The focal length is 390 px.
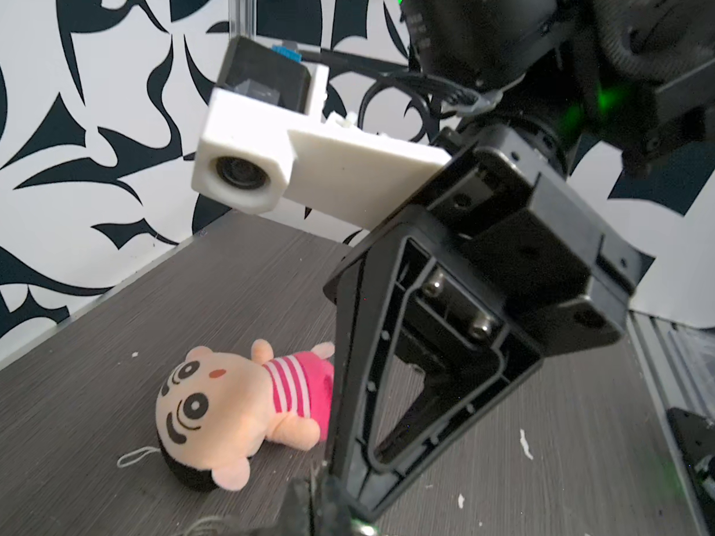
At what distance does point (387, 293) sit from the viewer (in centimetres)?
12.5

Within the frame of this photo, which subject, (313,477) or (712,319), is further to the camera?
(712,319)

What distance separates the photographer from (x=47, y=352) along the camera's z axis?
1.378 ft

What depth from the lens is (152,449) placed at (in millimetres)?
352

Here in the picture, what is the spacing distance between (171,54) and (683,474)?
2.688 feet

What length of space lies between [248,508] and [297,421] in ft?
0.270

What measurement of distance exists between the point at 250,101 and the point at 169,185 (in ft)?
1.944

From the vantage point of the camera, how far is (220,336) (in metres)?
0.496

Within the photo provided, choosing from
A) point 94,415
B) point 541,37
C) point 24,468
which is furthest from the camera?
point 94,415

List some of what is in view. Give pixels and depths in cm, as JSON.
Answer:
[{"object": "pink-striped plush doll", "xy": [221, 399], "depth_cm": 31.4}]

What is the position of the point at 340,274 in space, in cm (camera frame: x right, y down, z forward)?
(-0.8, 0.3, 16.7)

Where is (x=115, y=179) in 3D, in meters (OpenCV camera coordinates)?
(-0.351, -0.120, 0.527)

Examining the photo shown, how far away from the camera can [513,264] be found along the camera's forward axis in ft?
0.443

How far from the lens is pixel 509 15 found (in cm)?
15.5

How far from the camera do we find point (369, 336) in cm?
12.4

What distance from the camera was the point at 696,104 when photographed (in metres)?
0.168

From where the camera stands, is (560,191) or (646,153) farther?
(646,153)

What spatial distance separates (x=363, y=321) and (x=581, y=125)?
14.6 cm
